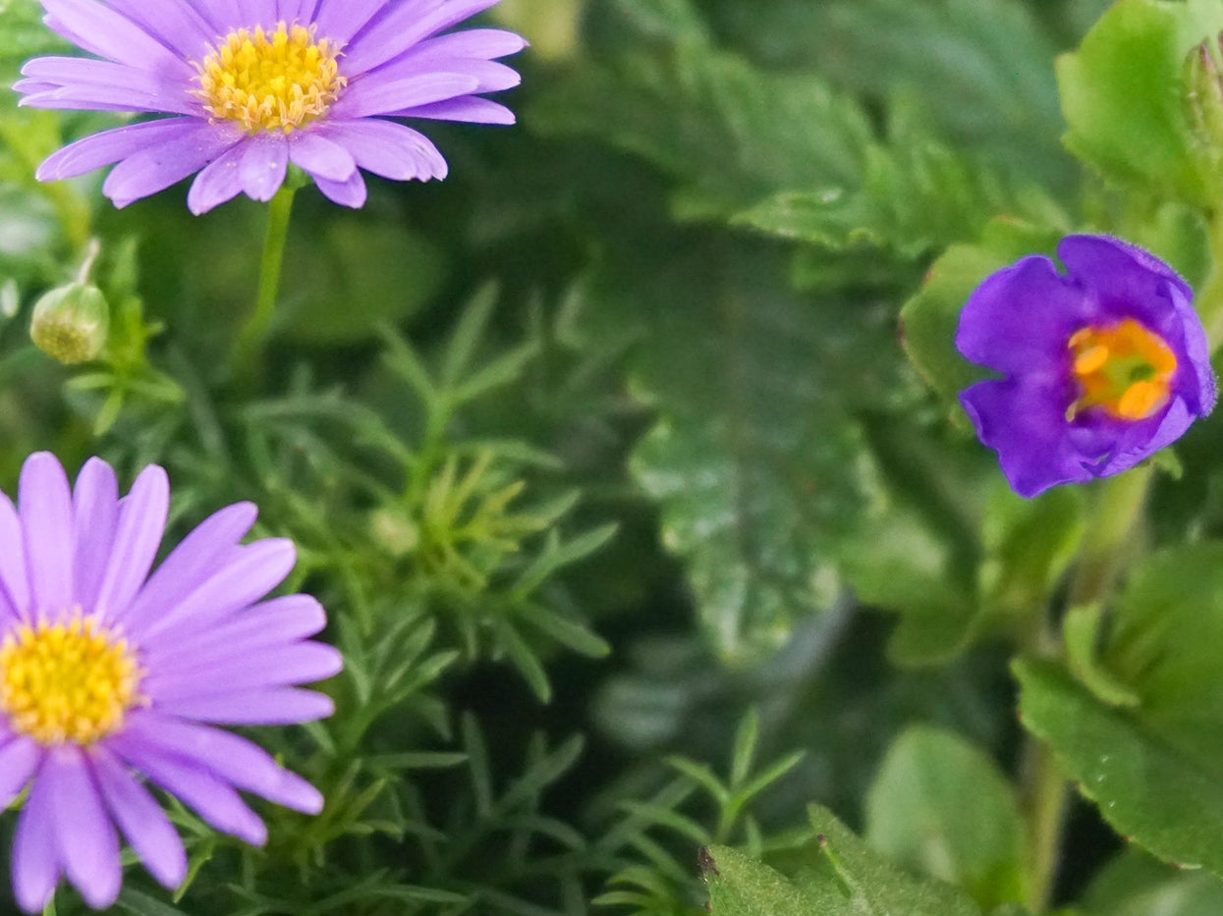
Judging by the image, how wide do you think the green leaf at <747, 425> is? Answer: around 0.018 metres
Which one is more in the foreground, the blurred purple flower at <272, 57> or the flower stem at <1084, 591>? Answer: the blurred purple flower
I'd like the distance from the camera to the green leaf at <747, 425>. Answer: around 0.160 metres
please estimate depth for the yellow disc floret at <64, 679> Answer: around 0.115 metres
